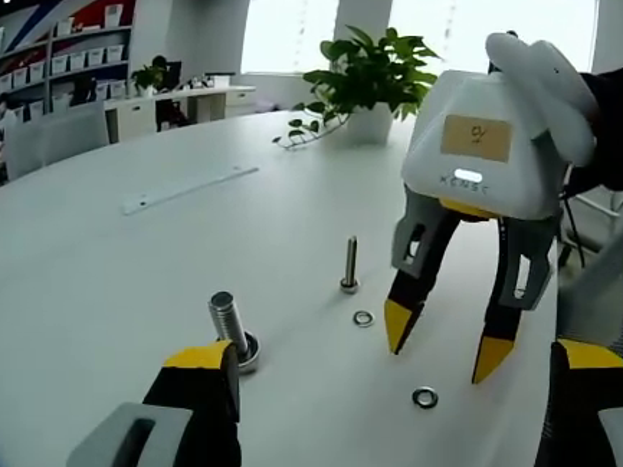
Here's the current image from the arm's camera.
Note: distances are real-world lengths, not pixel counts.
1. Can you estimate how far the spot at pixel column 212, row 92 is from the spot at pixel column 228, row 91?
about 17.6 cm
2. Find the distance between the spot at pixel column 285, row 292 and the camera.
about 30.5 cm
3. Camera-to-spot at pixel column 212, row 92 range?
about 290.6 cm
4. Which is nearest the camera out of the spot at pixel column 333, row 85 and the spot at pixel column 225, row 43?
the spot at pixel column 333, row 85
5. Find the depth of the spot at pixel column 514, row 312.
about 14.7 cm
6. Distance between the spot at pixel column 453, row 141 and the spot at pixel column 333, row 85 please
about 77.9 cm
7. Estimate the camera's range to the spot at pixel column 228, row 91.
about 294.9 cm
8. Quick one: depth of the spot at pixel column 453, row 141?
about 9.7 cm
